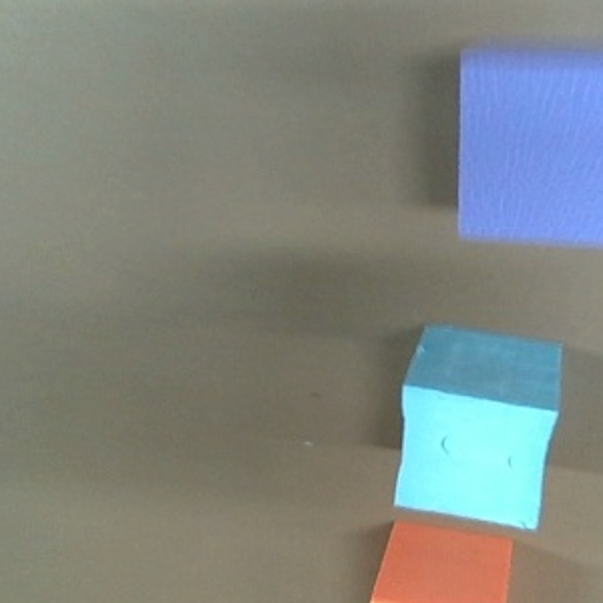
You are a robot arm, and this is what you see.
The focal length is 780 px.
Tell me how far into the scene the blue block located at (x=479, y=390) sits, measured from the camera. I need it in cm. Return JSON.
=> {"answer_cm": 31.9}
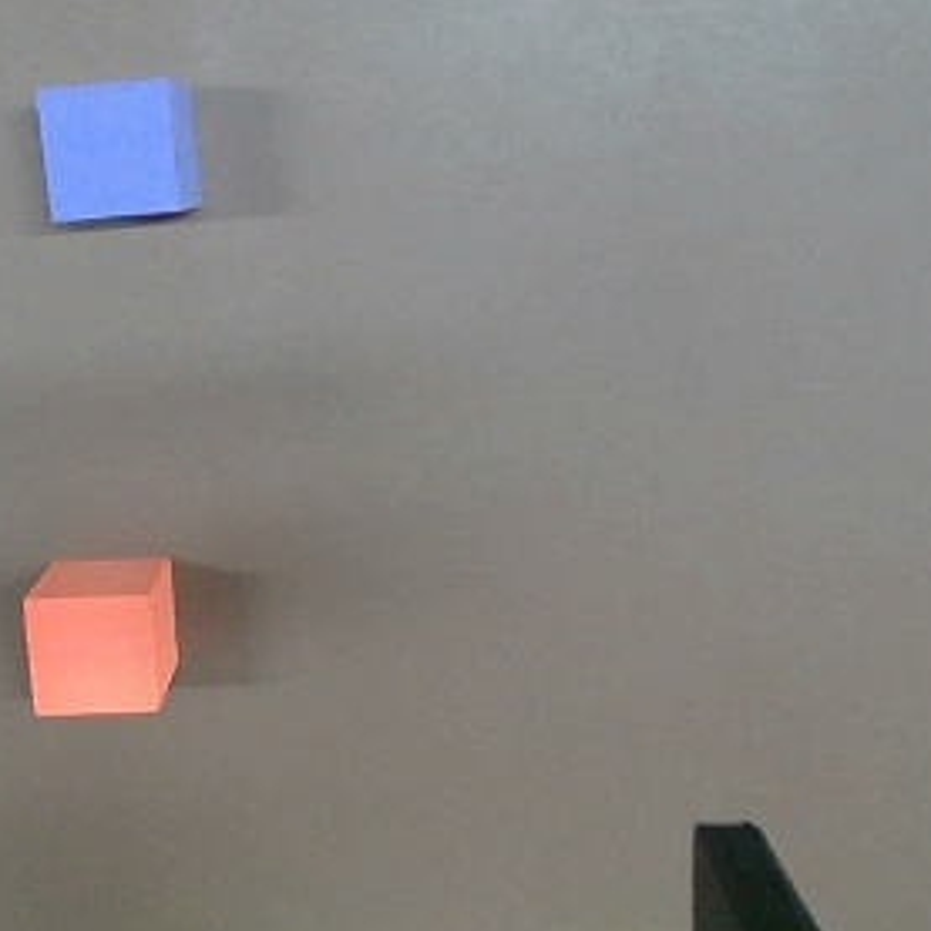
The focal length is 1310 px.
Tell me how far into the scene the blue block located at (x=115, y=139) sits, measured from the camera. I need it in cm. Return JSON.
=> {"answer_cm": 59.3}
